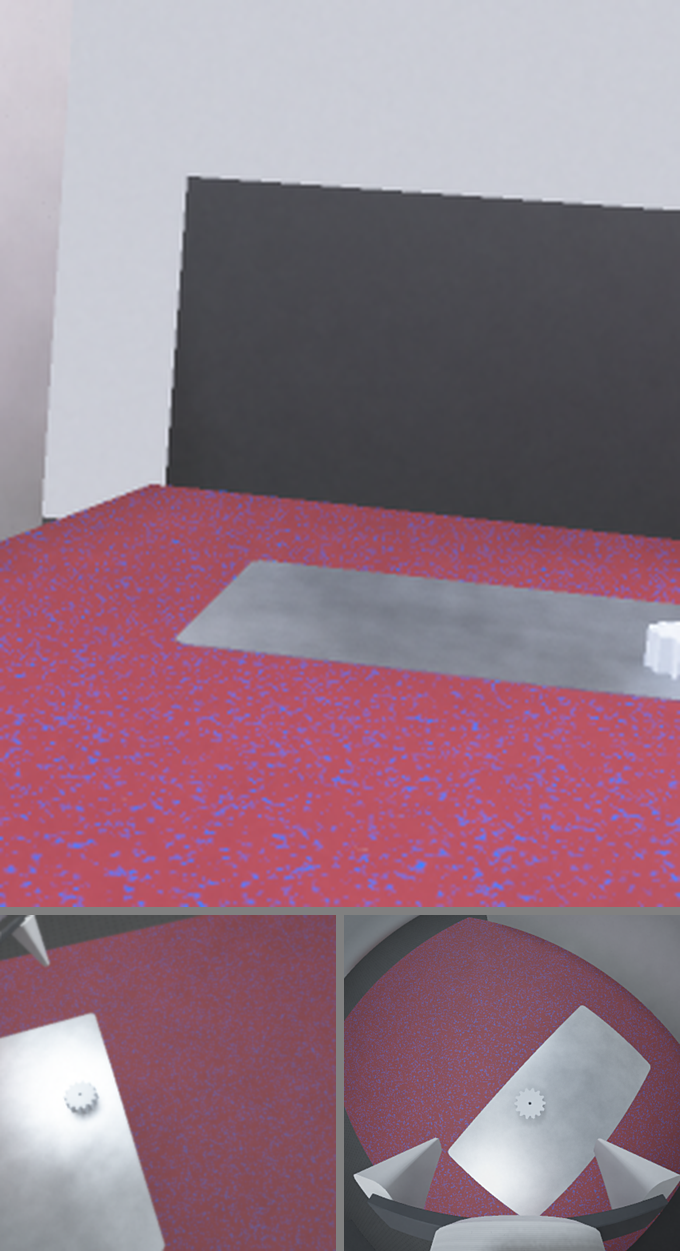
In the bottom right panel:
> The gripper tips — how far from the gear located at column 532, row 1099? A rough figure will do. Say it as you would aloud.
nineteen centimetres
